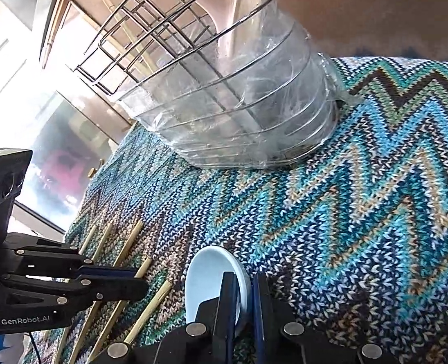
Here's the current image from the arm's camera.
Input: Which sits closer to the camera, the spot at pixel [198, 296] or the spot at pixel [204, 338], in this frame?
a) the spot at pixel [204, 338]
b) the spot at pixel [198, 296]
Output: a)
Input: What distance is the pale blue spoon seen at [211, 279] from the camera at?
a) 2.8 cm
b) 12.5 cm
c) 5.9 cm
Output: b)
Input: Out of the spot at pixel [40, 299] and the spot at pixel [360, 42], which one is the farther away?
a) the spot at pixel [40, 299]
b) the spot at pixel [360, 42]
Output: b)
